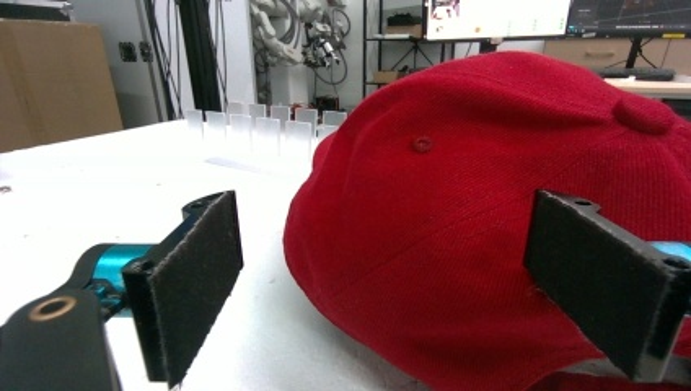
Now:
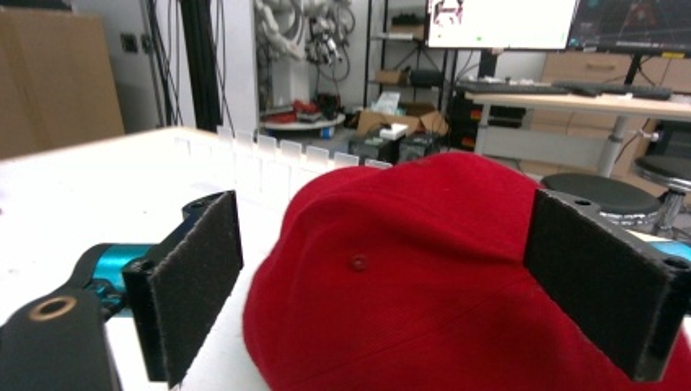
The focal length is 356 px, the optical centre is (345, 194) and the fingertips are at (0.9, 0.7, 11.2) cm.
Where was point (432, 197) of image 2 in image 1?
[498, 72]
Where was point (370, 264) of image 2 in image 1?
[436, 144]
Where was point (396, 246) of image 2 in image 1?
[461, 124]
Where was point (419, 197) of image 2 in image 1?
[484, 72]
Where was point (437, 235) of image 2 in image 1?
[508, 104]
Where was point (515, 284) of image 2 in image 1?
[611, 140]
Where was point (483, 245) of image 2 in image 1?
[560, 110]
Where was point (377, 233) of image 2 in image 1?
[437, 113]
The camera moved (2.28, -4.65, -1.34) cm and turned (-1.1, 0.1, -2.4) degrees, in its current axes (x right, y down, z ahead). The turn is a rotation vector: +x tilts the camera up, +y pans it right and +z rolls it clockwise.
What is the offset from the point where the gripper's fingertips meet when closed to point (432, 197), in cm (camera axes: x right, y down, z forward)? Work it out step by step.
Match in image 1: (498, 72)
Lens distortion: small
With the camera's turn undone = (498, 72) rotated by (1.1, -0.1, 2.4) degrees = (503, 71)
Disparity in y = 71 - 197 = -126 px
Pixels from centre = 71 - 194 = -123 px
Depth = (focal length * move down - pixels from centre * move ahead) / disparity = (356 * (-4.65) - (-123) * (-1.34)) / (-126) = (-1655.4 - 164.82) / (-126) = -1820.22 / (-126) = 14.4 cm
Right of the camera = (x - centre x) * depth / focal length = (432 - 345) * 14.4 / 356 = 3.5 cm
Down from the camera = (y - centre y) * depth / focal length = (197 - 194) * 14.4 / 356 = 0.1 cm
Offset = (right, down, depth) - fingertips = (3.5, 0.1, 14.4) - (0.9, 0.7, 11.2) = (2.6, -0.6, 3.2) cm
Between the fingers? no
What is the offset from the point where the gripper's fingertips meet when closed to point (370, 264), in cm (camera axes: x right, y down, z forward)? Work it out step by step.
Match in image 1: (436, 144)
Lens distortion: small
With the camera's turn undone = (436, 144) rotated by (1.1, -0.1, 2.4) degrees = (438, 141)
Disparity in y = 141 - 264 = -123 px
Pixels from centre = 141 - 194 = -53 px
Depth = (focal length * move down - pixels from centre * move ahead) / disparity = (356 * (-4.65) - (-53) * (-1.34)) / (-123) = (-1655.4 - 71.02) / (-123) = -1726.42 / (-123) = 14.0 cm
Right of the camera = (x - centre x) * depth / focal length = (370 - 345) * 14.0 / 356 = 1.0 cm
Down from the camera = (y - centre y) * depth / focal length = (264 - 194) * 14.0 / 356 = 2.8 cm
Offset = (right, down, depth) - fingertips = (1.0, 2.8, 14.0) - (0.9, 0.7, 11.2) = (0.1, 2.1, 2.8) cm
Between the fingers? no
